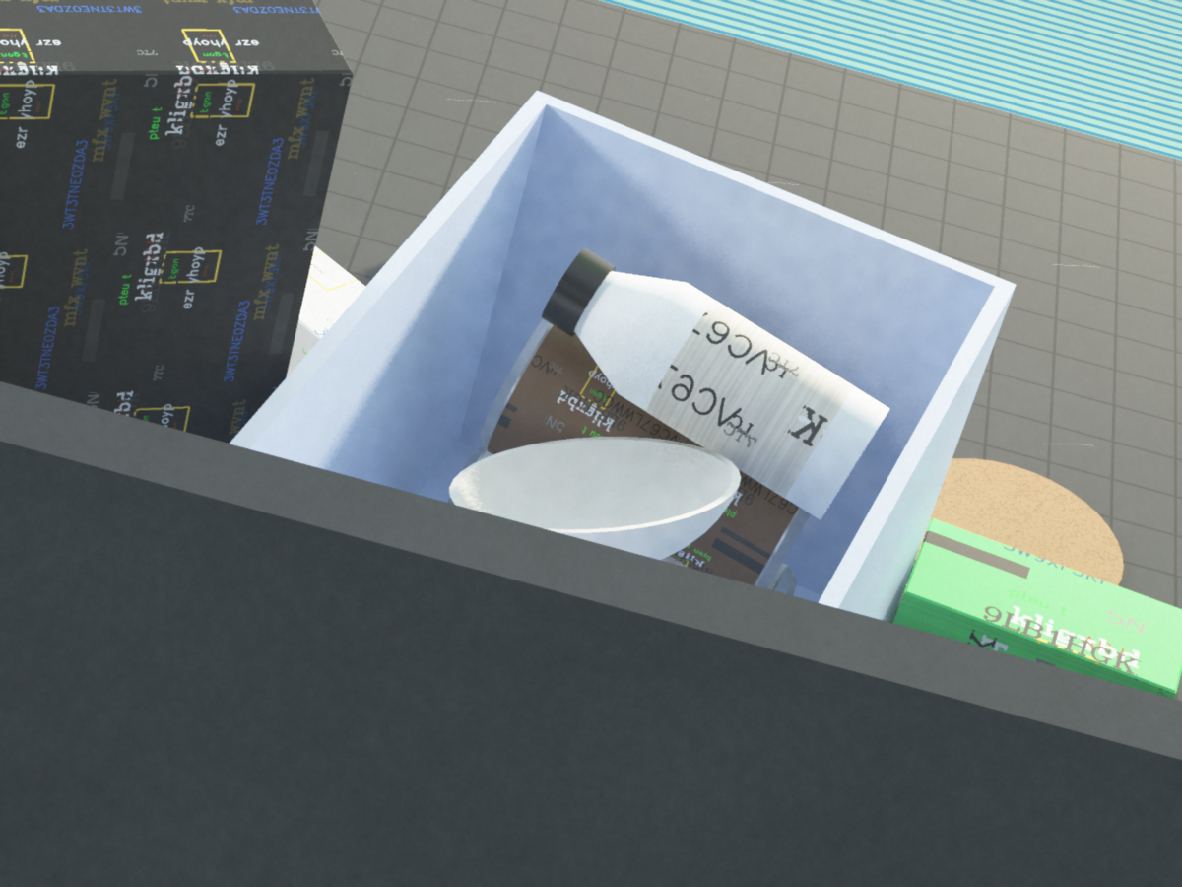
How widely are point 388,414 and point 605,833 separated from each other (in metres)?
0.535

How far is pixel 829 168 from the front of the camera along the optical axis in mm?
1690

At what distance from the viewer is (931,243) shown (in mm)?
1657

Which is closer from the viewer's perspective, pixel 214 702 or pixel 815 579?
pixel 214 702

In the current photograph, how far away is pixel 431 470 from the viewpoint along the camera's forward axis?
4.647ft

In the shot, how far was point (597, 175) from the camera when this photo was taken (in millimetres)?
1354

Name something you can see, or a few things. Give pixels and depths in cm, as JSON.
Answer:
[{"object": "bowl", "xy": [606, 490], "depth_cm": 127.0}]

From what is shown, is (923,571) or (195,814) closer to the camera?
(195,814)

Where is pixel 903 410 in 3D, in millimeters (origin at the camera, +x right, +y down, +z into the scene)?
(122, -13, 1358)

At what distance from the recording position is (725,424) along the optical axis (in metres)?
1.241

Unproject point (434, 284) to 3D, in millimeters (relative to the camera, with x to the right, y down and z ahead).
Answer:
(-58, -59, 1289)

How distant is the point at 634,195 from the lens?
1.352m

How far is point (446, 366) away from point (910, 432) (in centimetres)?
18.3

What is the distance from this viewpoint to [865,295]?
1.338 meters

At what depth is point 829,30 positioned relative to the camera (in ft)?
11.883

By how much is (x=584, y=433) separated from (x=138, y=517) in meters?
0.540

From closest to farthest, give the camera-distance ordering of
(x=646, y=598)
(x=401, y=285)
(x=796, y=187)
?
(x=646, y=598), (x=401, y=285), (x=796, y=187)

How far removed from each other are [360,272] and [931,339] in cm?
30.3
